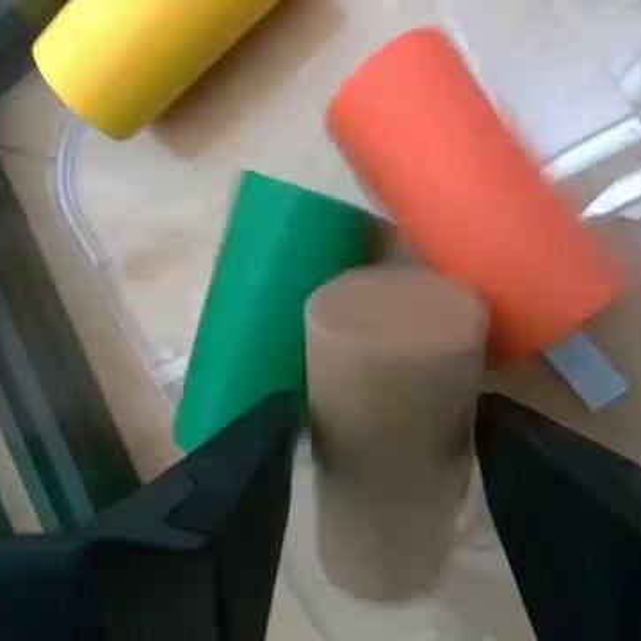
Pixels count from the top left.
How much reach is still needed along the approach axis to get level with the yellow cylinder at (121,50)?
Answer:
1.5 in
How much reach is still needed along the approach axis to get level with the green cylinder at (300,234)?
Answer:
0.4 in
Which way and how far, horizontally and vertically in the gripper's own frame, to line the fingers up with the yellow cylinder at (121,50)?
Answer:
left 2.1 in and up 2.7 in
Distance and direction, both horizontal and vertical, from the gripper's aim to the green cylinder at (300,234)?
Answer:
left 0.6 in and up 1.4 in
